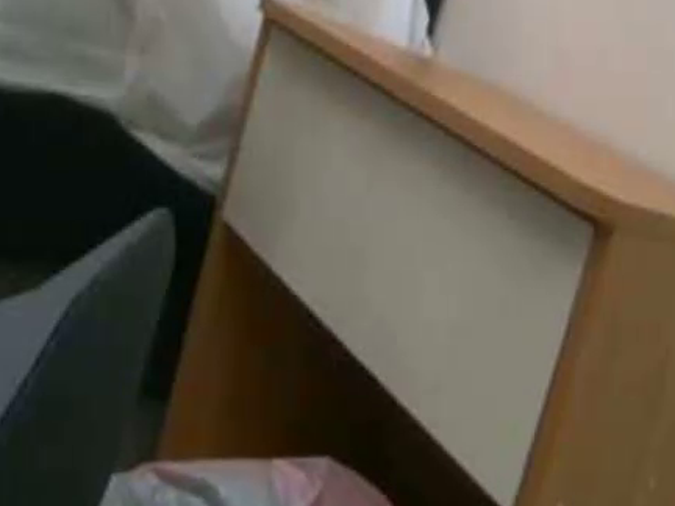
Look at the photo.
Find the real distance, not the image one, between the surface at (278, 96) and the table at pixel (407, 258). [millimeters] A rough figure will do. 191 millimeters.
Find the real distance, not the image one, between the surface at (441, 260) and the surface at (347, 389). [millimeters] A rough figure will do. 411 millimeters.
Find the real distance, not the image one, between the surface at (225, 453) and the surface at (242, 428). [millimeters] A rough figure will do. 25 millimeters.
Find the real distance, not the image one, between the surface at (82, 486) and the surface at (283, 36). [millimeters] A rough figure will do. 592 millimeters.
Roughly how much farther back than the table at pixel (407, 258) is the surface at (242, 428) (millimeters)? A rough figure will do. 279 millimeters.
